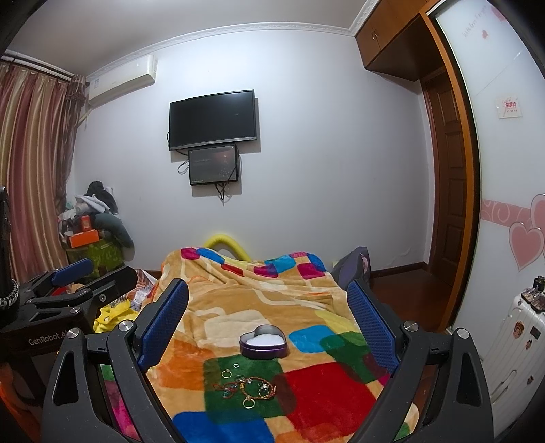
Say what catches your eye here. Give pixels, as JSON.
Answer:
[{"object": "white suitcase", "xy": [514, 337]}]

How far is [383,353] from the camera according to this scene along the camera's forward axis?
0.071m

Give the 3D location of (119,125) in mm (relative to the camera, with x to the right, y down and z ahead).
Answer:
(-1419, -968, 1507)

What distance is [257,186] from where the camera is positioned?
5.375 feet

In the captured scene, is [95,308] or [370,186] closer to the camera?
[95,308]

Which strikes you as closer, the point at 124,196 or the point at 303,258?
the point at 303,258

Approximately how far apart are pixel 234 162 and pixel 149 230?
987 mm

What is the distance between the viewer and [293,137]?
5.131 ft

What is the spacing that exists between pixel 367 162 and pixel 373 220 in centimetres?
51.7

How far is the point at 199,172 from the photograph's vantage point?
1.538 metres

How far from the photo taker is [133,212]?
1.668 meters

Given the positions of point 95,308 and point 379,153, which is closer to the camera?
point 95,308

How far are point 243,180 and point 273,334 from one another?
135.5cm

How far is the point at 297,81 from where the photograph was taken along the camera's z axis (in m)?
1.469

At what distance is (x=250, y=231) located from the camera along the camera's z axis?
1.708m

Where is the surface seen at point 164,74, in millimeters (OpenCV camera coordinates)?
(-948, -1410, 1426)

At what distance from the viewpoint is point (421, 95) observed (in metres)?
1.404

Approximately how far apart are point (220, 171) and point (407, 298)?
182.4cm
